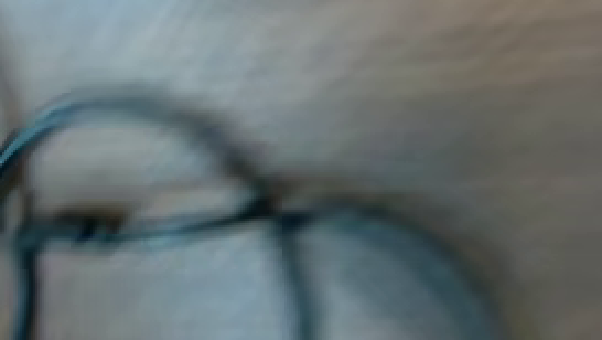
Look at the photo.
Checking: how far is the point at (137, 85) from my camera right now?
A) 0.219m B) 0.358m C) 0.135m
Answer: C)
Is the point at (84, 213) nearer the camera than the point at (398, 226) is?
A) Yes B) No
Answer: B)
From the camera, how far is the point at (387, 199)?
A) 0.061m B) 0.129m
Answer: B)
